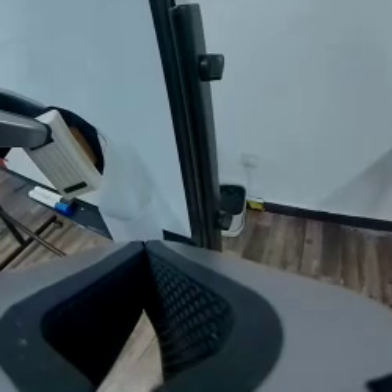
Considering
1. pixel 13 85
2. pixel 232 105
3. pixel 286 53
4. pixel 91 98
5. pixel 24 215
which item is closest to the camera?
pixel 91 98

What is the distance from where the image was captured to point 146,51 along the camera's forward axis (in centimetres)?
19.7

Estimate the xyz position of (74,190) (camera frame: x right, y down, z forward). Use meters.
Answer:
(-0.144, -0.001, 0.261)

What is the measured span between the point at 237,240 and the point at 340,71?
97.8 centimetres

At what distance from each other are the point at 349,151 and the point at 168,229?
1075mm

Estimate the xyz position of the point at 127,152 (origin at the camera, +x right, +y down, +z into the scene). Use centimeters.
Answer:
(-9.1, -5.7, 30.7)

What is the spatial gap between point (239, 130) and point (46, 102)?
1038 mm

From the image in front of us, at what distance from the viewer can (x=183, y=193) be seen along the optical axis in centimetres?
32.1

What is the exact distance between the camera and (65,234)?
1.484m

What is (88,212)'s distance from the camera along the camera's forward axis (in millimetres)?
453

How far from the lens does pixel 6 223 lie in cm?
113.2

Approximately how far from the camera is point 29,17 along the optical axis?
20.3cm

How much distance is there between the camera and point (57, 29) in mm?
205

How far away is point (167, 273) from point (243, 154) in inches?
49.56

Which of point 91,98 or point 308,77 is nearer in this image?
point 91,98

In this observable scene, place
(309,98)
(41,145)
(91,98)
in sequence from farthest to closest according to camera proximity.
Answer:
(309,98) > (91,98) > (41,145)

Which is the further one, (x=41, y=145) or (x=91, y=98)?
(x=91, y=98)

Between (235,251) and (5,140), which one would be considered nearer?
(5,140)

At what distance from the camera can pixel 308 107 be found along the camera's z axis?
101.6 centimetres

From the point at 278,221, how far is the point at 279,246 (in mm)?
164

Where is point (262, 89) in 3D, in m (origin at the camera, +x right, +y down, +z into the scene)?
(0.326, -0.471, 1.029)

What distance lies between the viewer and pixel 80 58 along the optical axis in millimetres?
227

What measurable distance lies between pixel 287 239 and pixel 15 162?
133.3cm
